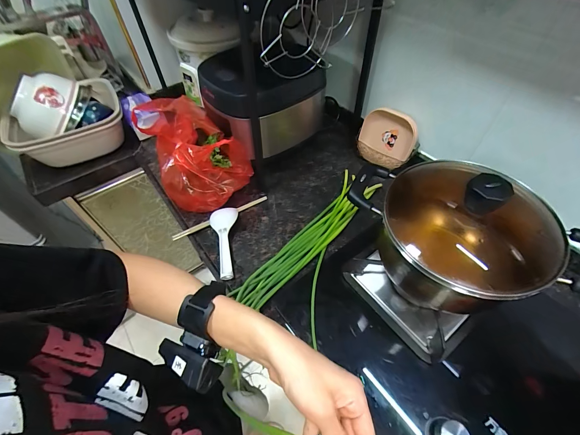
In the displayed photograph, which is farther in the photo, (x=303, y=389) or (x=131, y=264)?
(x=131, y=264)

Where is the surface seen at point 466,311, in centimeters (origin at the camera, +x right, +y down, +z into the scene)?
(25.4, 13.5, 39.7)

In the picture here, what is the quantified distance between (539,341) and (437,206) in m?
0.39

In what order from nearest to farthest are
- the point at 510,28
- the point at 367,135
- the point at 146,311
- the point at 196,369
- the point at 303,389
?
the point at 303,389, the point at 196,369, the point at 146,311, the point at 510,28, the point at 367,135

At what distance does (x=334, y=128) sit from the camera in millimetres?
802

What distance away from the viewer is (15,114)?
2.336ft

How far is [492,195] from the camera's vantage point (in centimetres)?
33.7

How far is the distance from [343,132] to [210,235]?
1.563 feet

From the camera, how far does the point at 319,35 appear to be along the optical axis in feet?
1.66

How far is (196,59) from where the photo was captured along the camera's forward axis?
709 millimetres

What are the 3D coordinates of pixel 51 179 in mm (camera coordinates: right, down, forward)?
(-652, -105, 757)

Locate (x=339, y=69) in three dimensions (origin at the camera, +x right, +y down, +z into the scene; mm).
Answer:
(139, -416, 775)

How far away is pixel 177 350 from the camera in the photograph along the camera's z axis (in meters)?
0.28

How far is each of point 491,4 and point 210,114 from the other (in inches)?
22.25

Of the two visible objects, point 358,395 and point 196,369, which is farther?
point 196,369

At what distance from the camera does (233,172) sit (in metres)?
0.62

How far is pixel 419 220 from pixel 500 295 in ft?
0.68

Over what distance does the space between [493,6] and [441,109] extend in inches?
10.20

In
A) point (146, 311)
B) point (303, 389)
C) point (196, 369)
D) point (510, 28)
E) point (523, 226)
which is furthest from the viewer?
point (510, 28)

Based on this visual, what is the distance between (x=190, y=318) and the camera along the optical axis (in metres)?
0.28

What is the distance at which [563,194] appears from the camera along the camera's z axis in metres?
0.52

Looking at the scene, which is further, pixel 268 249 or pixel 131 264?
pixel 268 249

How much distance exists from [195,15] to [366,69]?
47.0 centimetres
